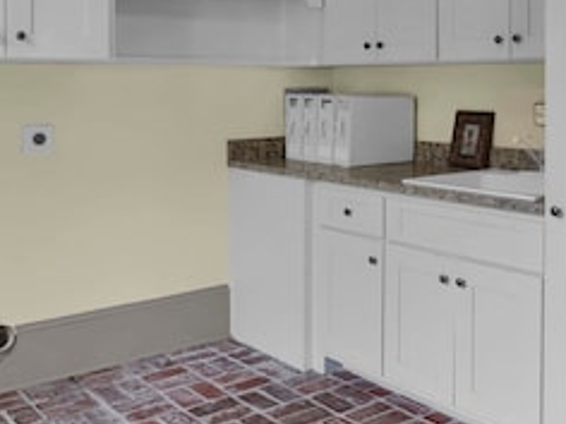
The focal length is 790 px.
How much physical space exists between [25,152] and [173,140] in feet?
2.24

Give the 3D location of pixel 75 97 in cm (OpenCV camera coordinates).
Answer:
(-90, -51, 353)

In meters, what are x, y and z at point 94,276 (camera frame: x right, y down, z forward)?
(-0.82, 0.27, 3.72)

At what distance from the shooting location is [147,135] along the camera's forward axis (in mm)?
3751

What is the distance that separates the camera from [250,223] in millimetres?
3847

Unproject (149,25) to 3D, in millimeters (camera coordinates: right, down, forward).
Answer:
(-613, -875, 3678)

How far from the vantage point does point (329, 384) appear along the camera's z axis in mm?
3487

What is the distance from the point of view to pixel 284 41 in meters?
4.02

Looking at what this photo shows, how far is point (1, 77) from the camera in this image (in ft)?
11.0

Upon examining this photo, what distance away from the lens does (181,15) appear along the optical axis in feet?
12.4

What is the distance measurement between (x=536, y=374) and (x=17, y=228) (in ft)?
7.12

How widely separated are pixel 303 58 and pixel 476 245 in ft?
5.00

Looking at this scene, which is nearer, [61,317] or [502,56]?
[502,56]

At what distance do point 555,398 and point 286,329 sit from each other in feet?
4.68

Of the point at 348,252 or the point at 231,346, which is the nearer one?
the point at 348,252

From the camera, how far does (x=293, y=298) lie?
3.59m

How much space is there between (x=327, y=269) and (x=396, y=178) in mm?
508

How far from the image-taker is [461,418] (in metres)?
2.91

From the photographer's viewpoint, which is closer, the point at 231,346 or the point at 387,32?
the point at 387,32

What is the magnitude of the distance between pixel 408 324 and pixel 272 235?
89 cm

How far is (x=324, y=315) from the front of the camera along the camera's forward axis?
3.48 m
